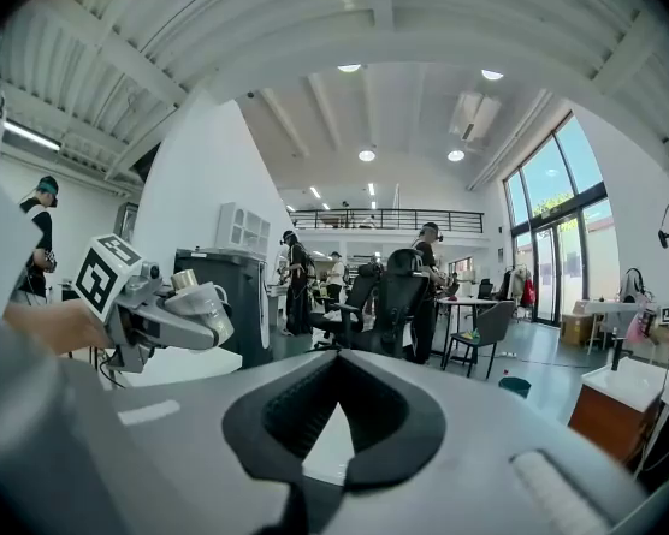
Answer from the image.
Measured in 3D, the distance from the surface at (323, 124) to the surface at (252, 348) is 5.79 m.
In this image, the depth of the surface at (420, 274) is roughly 1.10 m.
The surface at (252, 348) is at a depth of 1.13 m.
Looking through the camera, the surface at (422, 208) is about 5.28 m away.
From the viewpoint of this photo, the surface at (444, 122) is 3.47 m away.
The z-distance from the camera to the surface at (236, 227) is 2.24 m.
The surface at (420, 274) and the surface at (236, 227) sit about 2.27 m from each other.
